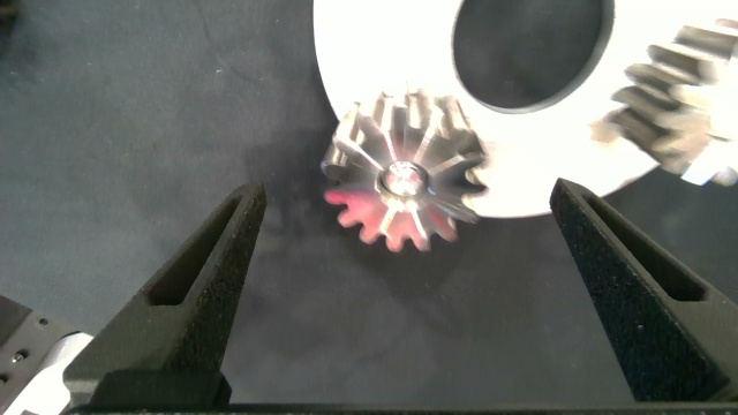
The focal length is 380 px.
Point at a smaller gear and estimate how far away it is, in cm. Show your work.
Location: (404, 156)
Opposite edges: (325, 174), (471, 168)
Size in the image = sqrt((471 - 325)^2 + (174 - 168)^2) = 146 px
Real size ≈ 4.2 cm
Depth = focal length * real size / size in the image = 380 * 4.2 / 146 = 10.9 cm
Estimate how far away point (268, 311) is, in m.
0.209
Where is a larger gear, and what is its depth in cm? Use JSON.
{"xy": [675, 117], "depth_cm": 10.3}
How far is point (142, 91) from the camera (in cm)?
14.4
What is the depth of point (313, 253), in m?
0.184
